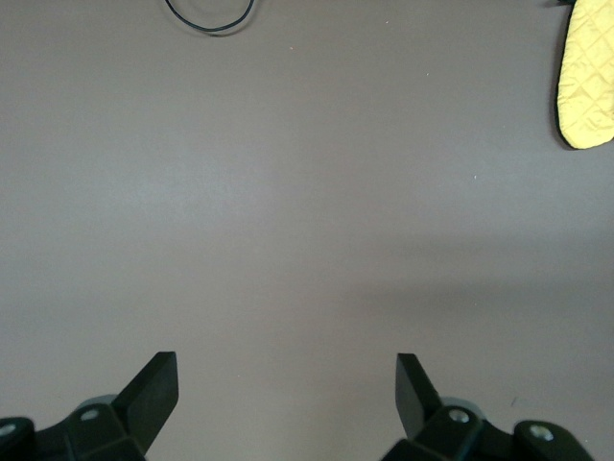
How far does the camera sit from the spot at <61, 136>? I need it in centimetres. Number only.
58.9

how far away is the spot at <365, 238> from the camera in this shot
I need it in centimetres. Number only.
59.6

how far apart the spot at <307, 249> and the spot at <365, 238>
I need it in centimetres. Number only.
9.4

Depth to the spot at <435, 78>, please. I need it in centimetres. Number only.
58.1

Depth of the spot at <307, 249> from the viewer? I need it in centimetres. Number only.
59.7

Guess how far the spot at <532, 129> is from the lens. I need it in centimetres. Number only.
58.5

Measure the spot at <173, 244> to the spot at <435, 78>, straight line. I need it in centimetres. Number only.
49.2

